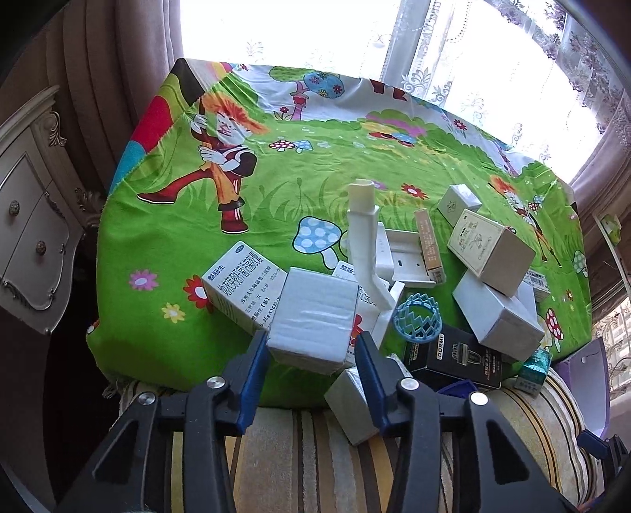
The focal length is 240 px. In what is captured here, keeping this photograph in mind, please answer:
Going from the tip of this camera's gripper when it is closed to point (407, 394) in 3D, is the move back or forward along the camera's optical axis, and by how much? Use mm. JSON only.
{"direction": "back", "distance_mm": 62}

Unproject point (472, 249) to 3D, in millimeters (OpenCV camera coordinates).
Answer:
(153, -22, 194)

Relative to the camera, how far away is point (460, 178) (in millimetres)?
367

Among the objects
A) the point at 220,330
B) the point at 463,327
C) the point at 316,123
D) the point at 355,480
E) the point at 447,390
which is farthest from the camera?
the point at 316,123

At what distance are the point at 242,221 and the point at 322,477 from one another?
0.737 feet

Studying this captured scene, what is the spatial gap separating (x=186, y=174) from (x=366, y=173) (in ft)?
0.758

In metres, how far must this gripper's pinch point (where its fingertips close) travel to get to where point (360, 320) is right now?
0.038

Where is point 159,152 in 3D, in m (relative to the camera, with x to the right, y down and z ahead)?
(-0.161, -0.128, 0.198)

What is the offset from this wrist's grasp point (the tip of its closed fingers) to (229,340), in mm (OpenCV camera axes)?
(-59, 15, 35)

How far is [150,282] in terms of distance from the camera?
0.499 ft

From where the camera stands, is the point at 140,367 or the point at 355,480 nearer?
the point at 355,480

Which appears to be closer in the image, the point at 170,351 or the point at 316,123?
the point at 170,351

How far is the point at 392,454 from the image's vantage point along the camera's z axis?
0.362 ft

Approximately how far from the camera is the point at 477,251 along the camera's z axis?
0.602ft

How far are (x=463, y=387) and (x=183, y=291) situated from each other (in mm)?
216

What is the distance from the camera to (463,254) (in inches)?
8.32

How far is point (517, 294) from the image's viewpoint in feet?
0.610

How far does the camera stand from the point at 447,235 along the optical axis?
0.883 feet

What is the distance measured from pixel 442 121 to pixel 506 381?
0.596m

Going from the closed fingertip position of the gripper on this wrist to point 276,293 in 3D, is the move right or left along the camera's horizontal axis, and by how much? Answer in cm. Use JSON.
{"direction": "left", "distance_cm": 2.2}

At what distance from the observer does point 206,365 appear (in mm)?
148

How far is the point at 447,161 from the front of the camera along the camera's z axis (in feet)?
1.301

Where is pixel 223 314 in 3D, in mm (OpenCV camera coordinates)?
(-67, 32, 177)

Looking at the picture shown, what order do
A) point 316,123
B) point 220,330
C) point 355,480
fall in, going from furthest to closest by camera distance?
point 316,123, point 220,330, point 355,480

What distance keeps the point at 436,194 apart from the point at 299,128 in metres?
0.248

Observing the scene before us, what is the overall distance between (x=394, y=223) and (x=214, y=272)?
0.653 feet

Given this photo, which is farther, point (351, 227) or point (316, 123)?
point (316, 123)
